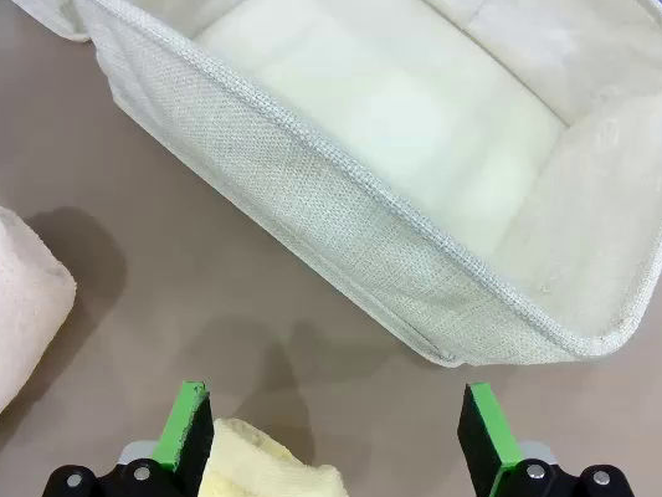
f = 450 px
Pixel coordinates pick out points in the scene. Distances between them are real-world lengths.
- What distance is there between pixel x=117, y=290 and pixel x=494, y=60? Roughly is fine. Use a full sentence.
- The estimated distance from pixel x=494, y=60 to pixel x=117, y=290 is 11 inches.
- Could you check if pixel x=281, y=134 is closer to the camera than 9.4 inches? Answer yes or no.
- Yes.
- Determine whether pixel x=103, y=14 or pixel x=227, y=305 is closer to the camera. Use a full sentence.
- Out of pixel x=103, y=14 and pixel x=227, y=305, closest to the camera is pixel x=103, y=14.
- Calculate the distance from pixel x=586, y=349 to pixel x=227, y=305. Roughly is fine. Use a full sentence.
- Measured in 3D, the distance from pixel x=586, y=349 to pixel x=227, y=305 is 7 inches.
